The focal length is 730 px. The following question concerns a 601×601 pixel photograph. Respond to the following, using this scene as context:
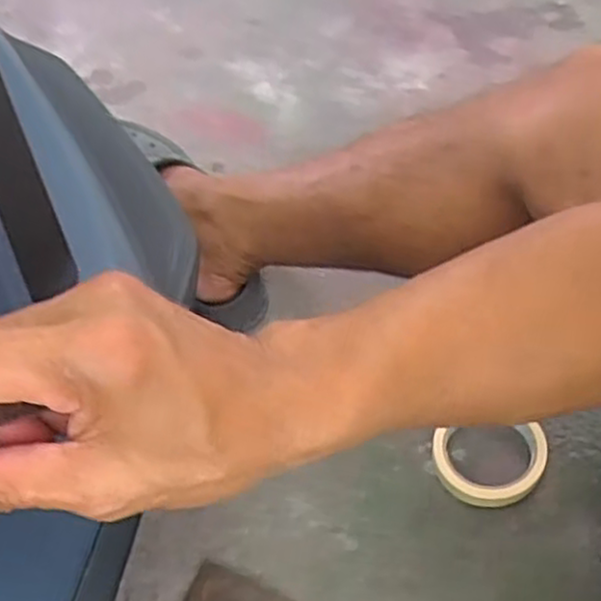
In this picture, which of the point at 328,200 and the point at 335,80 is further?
the point at 335,80

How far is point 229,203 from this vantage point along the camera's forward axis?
0.67 m

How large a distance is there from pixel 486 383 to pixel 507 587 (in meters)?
0.33

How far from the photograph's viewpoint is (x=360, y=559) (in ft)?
1.86

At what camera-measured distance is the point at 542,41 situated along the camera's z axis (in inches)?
38.12

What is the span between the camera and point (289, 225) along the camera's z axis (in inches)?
25.26

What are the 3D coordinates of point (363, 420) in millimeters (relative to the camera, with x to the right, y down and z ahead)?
(25, 47, 279)

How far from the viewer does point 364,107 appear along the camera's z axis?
0.91 m

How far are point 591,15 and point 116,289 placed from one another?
95.1 centimetres

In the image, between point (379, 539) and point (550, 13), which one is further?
point (550, 13)

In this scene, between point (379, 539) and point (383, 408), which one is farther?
point (379, 539)

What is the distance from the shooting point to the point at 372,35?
977 millimetres

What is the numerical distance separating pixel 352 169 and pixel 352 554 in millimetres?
312

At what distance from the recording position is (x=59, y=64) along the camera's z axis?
2.292ft

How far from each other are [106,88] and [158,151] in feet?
0.84

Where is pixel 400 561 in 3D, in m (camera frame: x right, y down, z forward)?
(0.080, 0.211, 0.561)

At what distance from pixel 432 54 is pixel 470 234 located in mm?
499

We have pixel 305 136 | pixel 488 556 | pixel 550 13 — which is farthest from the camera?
pixel 550 13

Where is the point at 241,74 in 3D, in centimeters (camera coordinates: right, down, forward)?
(-7.0, -27.8, 97.5)

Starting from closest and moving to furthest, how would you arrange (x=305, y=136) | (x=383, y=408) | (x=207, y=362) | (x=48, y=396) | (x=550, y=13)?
(x=48, y=396)
(x=207, y=362)
(x=383, y=408)
(x=305, y=136)
(x=550, y=13)

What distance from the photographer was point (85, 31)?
105.3 cm

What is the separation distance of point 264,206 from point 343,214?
8.3 centimetres

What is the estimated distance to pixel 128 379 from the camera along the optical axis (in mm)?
230
